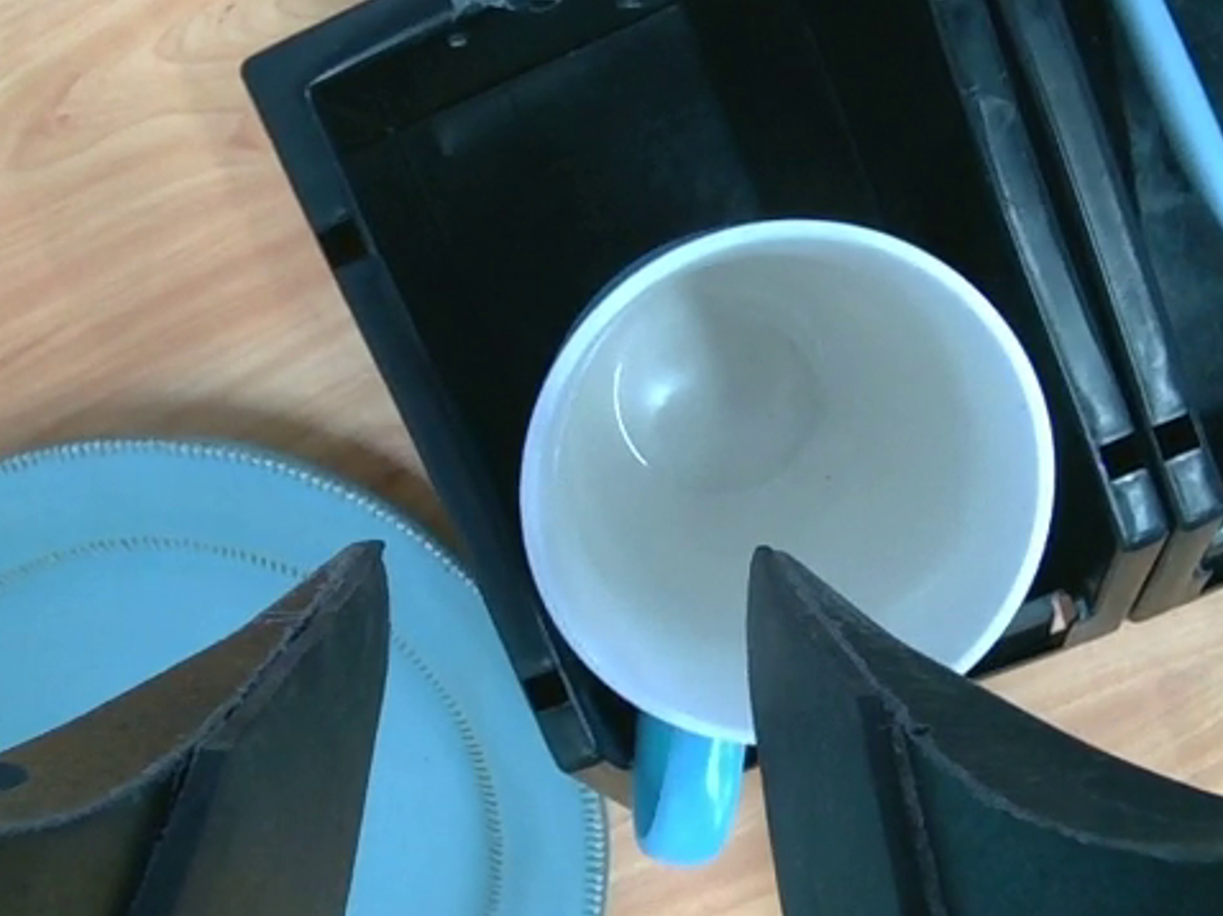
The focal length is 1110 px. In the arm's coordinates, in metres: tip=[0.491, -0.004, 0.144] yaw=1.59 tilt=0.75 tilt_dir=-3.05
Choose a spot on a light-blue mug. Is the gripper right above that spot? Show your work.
Light-blue mug: at (791, 405)
Where the gripper would land: (580, 511)
Gap right in the image ~ 0.045 m
Gap up in the image ~ 0.009 m
Image right, in the arm's axes = (cos(yaw), sin(yaw)) = (cos(1.59), sin(1.59)) = (-0.019, 1.000)
Image up, in the arm's axes = (-sin(yaw), cos(yaw)) = (-1.000, -0.019)
Move = gap right * image right + gap up * image up = 0.045 * (-0.019, 1.000) + 0.009 * (-1.000, -0.019) = (-0.010, 0.045) m
New position = tip + move = (0.491, -0.004) + (-0.010, 0.045) = (0.481, 0.041) m
Distance to move = sqrt((-0.010)**2 + 0.045**2) = 0.046 m
Lined up (within 0.02 m)? 0.046 >= 0.02, so no
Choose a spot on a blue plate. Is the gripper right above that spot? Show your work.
Blue plate: at (70, 566)
Where the gripper would land: (580, 511)
Gap right in the image ~ -0.133 m
Gap up in the image ~ -0.034 m
Image right, in the arm's axes = (cos(yaw), sin(yaw)) = (cos(1.59), sin(1.59)) = (-0.019, 1.000)
Image up, in the arm's axes = (-sin(yaw), cos(yaw)) = (-1.000, -0.019)
Move = gap right * image right + gap up * image up = -0.133 * (-0.019, 1.000) + (-0.034) * (-1.000, -0.019) = (0.037, -0.132) m
New position = tip + move = (0.491, -0.004) + (0.037, -0.132) = (0.528, -0.136) m
Distance to move = sqrt(0.037**2 + (-0.132)**2) = 0.137 m
Lined up (within 0.02 m)? 0.137 >= 0.02, so no
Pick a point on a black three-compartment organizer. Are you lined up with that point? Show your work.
Black three-compartment organizer: at (799, 34)
Where the gripper would land: (580, 511)
Gap right in the image ~ 0.044 m
Gap up in the image ~ 0.095 m
Image right, in the arm's axes = (cos(yaw), sin(yaw)) = (cos(1.59), sin(1.59)) = (-0.019, 1.000)
Image up, in the arm's axes = (-sin(yaw), cos(yaw)) = (-1.000, -0.019)
Move = gap right * image right + gap up * image up = 0.044 * (-0.019, 1.000) + 0.095 * (-1.000, -0.019) = (-0.096, 0.042) m
New position = tip + move = (0.491, -0.004) + (-0.096, 0.042) = (0.395, 0.038) m
Distance to move = sqrt((-0.096)**2 + 0.042**2) = 0.105 m
Lined up (within 0.02 m)? 0.105 >= 0.02, so no
